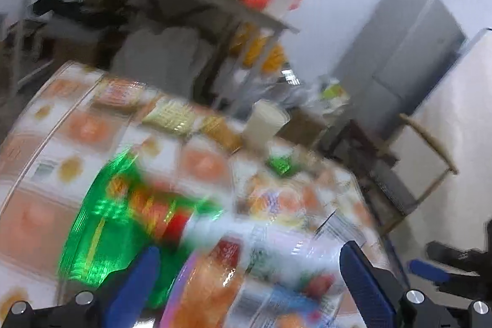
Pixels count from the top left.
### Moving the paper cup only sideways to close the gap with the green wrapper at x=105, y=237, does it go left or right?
left

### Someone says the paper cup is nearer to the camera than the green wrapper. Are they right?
no

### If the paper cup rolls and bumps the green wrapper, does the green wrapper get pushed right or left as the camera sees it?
left

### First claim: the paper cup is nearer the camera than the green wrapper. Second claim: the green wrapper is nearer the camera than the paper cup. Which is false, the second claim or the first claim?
the first claim

